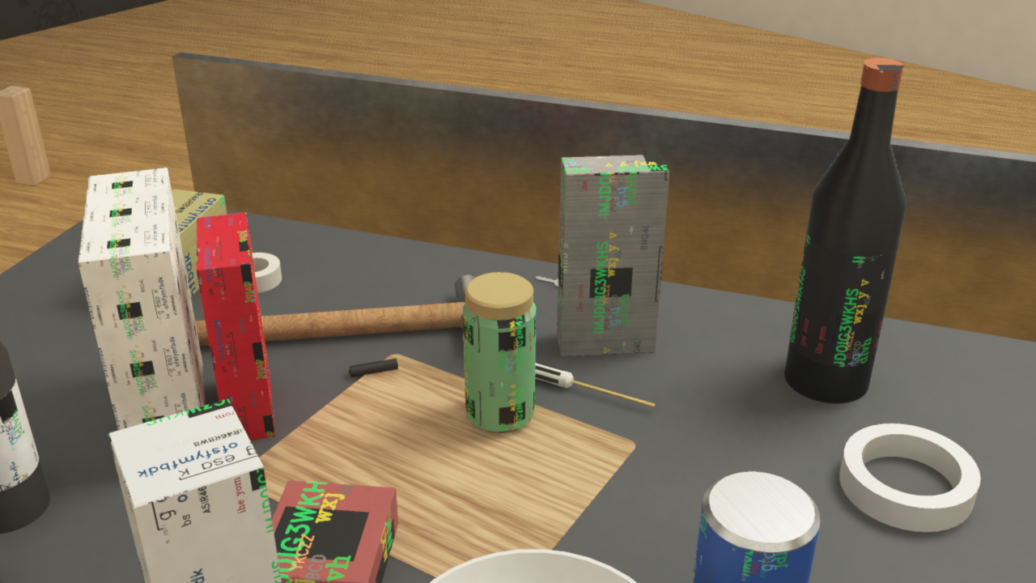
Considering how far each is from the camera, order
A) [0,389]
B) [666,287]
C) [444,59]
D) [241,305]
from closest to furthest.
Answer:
[0,389] < [241,305] < [666,287] < [444,59]

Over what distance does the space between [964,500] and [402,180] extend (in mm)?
803

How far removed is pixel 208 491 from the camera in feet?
1.91

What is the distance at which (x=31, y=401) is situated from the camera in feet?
3.15

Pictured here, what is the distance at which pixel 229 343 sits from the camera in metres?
0.86

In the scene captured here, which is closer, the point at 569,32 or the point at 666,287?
the point at 666,287

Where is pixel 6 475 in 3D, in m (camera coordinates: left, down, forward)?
(0.380, 0.137, 0.793)

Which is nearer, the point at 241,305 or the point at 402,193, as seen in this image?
the point at 241,305

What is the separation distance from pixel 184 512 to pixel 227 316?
11.35 inches

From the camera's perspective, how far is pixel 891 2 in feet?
12.49

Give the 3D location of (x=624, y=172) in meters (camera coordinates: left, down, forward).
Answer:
(-0.092, -0.103, 0.927)

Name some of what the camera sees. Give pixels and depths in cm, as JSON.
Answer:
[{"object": "box", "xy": [140, 297], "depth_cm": 79.3}, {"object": "jar", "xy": [499, 351], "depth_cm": 87.0}]

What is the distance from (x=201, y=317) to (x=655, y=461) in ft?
1.60

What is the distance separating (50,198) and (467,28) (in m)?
1.85

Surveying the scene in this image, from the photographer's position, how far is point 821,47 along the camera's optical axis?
13.106ft

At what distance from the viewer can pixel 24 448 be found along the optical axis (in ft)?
2.63

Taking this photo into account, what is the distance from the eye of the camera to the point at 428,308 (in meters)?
1.05

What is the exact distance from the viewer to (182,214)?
1.11 metres
